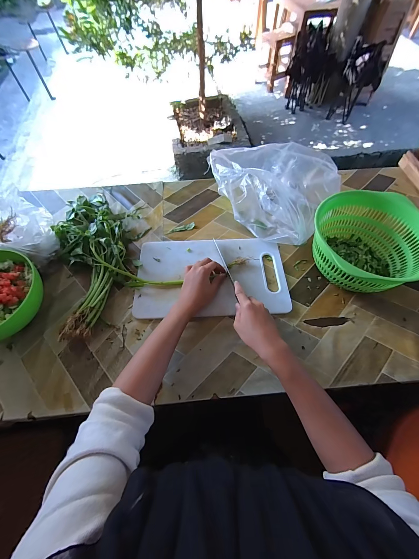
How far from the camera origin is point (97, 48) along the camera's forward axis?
1372 mm

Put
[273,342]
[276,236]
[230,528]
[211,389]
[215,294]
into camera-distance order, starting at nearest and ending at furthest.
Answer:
[230,528] < [273,342] < [211,389] < [215,294] < [276,236]

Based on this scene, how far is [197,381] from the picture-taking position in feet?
1.395

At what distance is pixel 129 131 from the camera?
2253mm

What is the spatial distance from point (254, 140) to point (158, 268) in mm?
2387

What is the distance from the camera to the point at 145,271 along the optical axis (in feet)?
1.771

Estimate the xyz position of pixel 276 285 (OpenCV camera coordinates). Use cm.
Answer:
(14.8, 1.3, 52.3)

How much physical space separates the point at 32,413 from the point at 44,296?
220mm

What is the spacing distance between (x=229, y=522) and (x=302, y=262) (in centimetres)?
48.0

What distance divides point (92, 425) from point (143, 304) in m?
0.246

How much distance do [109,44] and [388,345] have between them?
218.9 cm

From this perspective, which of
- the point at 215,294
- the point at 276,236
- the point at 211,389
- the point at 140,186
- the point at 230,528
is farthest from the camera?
the point at 140,186

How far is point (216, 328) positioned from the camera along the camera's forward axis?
0.477 m

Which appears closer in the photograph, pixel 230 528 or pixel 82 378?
pixel 230 528

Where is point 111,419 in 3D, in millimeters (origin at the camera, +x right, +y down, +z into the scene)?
(-122, 175, 296)

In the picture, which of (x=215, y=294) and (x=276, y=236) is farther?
(x=276, y=236)

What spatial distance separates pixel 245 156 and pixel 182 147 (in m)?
1.705

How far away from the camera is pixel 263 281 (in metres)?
0.523

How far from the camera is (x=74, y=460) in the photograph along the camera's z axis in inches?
9.83

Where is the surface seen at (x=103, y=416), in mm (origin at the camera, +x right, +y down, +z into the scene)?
(-133, 172, 298)

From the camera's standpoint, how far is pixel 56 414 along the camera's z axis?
406 mm

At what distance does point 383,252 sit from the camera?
0.539 metres

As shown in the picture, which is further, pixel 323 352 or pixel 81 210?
pixel 81 210
